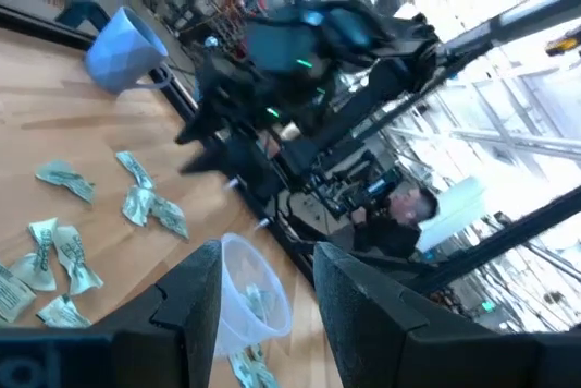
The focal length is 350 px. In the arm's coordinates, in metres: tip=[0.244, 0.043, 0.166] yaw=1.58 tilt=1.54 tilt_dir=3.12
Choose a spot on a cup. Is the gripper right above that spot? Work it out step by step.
Cup: at (255, 294)
Spot straight below the gripper: below the image
Error right in the image ≈ 0.141 m
Error up in the image ≈ 0.220 m
Image right, in the arm's axes = (cos(yaw), sin(yaw)) = (cos(1.58), sin(1.58)) = (-0.009, 1.000)
Image up, in the arm's axes = (-sin(yaw), cos(yaw)) = (-1.000, -0.009)
Move = error right * image right + error up * image up = 0.141 * (-0.009, 1.000) + 0.220 * (-1.000, -0.009) = (-0.221, 0.139) m
Goal = tip + move = (0.244, 0.043) + (-0.221, 0.139) = (0.023, 0.182) m
Distance to move = sqrt((-0.221)^2 + 0.139^2) = 0.261 m
Lined up (within 0.02 m)? 0.261 >= 0.02, so no
